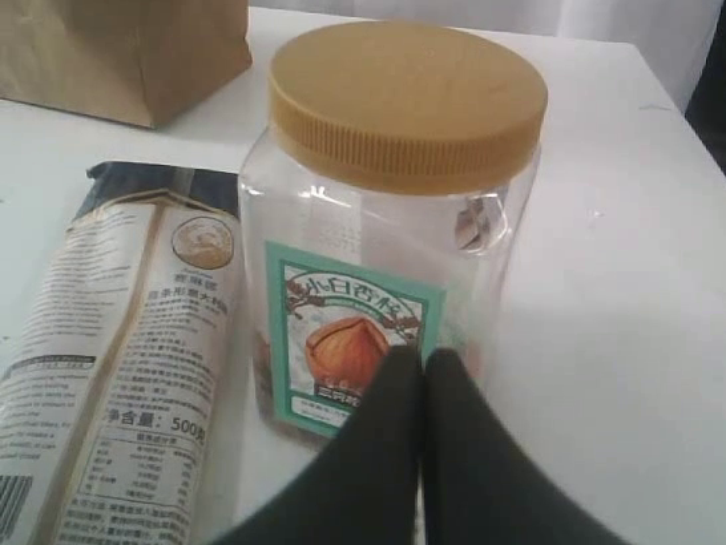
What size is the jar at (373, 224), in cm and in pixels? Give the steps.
Physical span ≈ 16.2 cm
Endpoints: (320, 434), (425, 26)
Span in pixels = √((425 − 320)² + (434 − 26)²) = 421 px
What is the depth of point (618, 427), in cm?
30.7
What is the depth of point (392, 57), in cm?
21.1
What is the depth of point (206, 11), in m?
0.49
